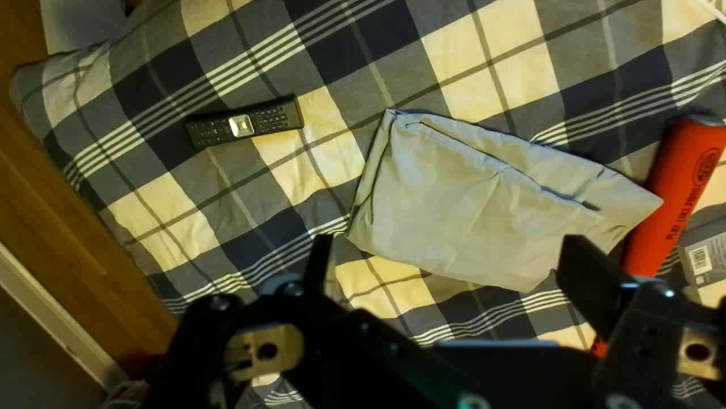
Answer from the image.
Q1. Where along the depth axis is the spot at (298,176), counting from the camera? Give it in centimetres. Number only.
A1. 70.3

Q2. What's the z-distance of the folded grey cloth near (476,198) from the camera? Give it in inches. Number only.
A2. 27.1

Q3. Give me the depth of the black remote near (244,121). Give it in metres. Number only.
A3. 0.656

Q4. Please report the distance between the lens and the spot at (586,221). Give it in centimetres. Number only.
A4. 68.6

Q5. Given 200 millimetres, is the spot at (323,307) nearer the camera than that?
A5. Yes.

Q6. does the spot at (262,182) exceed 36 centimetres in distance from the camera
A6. Yes.

